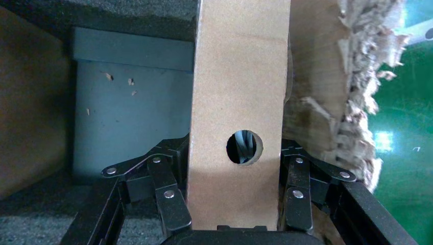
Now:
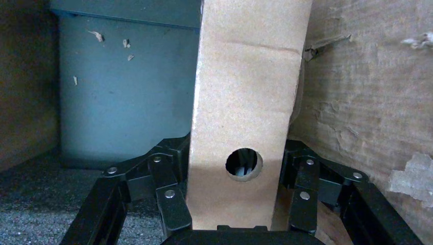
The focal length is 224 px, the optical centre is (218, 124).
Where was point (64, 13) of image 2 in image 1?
[82, 60]
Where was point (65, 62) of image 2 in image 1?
[81, 97]
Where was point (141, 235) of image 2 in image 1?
[142, 234]
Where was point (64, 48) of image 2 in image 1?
[80, 86]
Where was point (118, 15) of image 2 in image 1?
[125, 60]
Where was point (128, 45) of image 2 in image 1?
[132, 83]
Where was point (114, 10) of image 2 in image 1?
[122, 57]
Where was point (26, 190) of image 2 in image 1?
[47, 202]
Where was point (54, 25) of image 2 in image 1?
[74, 68]
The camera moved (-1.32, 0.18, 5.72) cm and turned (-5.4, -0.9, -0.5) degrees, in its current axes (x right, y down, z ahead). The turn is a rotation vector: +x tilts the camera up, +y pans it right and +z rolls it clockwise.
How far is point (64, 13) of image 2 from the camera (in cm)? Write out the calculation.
Match in image 1: (82, 60)
Lens distortion: small
Corrected for the turn = (82, 60) rotated by (5.4, 0.9, 0.5) degrees = (83, 36)
Disparity in y = 36 - 13 = 23 px
Pixels from centre = 36 - 124 = -88 px
Depth = (focal length × move down - pixels from centre × move ahead) / disparity = (224 × 0.18 - (-88) × 5.72) / 23 = (40.32 - (-503.36)) / 23 = 543.68 / 23 = 23.6 cm
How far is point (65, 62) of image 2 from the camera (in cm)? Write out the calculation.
Match in image 1: (81, 97)
Lens distortion: small
Corrected for the turn = (81, 97) rotated by (5.4, 0.9, 0.5) degrees = (84, 74)
Disparity in x = 84 - 65 = 19 px
Pixels from centre = 84 - 218 = -134 px
Depth = (focal length × move right - pixels from centre × move ahead) / disparity = (224 × (-1.32) - (-134) × 5.72) / 19 = (-295.68 - (-766.48)) / 19 = 470.8 / 19 = 24.8 cm
